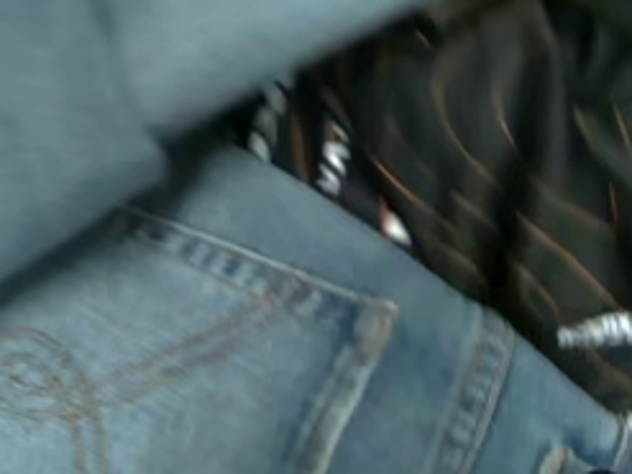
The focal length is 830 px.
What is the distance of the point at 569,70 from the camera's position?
0.918 ft

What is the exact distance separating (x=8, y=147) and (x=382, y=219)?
11.8 centimetres

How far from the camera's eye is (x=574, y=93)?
277mm

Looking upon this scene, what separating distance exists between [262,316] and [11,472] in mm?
90

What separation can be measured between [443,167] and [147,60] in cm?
10.4

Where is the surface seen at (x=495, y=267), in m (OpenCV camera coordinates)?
(0.056, 0.009, 0.266)

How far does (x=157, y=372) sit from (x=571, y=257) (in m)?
0.134

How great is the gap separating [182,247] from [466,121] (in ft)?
0.328

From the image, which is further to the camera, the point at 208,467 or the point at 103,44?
the point at 208,467

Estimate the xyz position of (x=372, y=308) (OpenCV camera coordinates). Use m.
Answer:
(0.017, 0.022, 0.264)

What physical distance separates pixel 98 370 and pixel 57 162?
7.8 cm

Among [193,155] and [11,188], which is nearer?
[11,188]

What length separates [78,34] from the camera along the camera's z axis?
0.684 ft

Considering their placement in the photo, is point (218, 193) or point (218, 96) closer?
point (218, 96)

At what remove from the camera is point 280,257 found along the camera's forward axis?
267 millimetres

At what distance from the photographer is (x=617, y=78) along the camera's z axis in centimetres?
28.0

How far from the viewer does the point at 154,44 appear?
0.210m

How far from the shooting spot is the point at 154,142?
214 millimetres

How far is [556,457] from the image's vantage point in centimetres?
25.5

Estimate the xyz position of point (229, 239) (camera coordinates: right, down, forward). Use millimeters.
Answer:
(-28, 1, 267)

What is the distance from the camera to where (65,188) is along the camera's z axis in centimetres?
21.2
